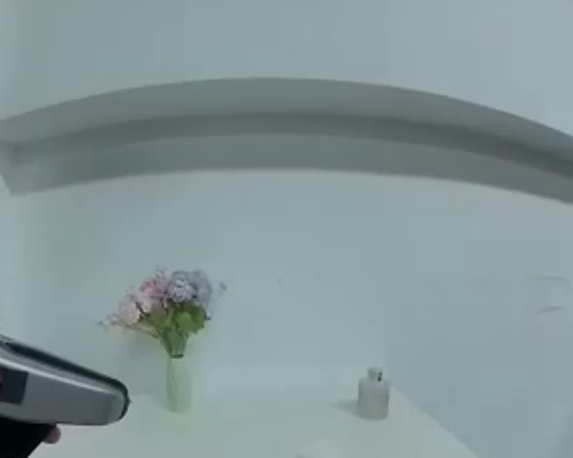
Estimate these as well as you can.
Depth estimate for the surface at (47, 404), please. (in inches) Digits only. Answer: 4.6
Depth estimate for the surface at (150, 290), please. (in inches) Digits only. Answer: 21.8
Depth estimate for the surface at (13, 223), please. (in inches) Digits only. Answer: 28.2
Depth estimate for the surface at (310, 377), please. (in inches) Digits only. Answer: 28.7
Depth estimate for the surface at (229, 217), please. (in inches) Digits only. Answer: 30.8
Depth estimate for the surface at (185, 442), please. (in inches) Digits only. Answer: 17.0
